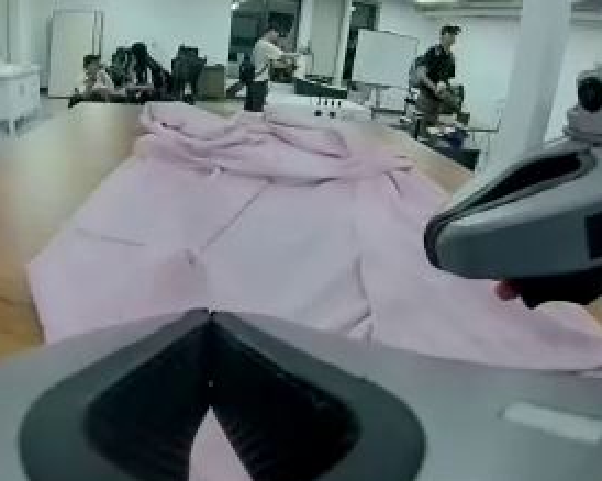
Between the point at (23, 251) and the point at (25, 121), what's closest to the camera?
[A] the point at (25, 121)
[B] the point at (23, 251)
[B] the point at (23, 251)
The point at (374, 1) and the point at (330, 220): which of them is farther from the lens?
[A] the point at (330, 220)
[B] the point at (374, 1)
[B] the point at (374, 1)
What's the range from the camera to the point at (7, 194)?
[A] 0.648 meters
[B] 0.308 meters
[B] 0.308 meters
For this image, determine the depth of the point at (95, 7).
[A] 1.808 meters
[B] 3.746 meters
[B] 3.746 meters
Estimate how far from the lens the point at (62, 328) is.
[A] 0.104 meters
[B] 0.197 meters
[B] 0.197 meters
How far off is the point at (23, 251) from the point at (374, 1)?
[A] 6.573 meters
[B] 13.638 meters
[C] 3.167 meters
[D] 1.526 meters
[A] 6.573 meters
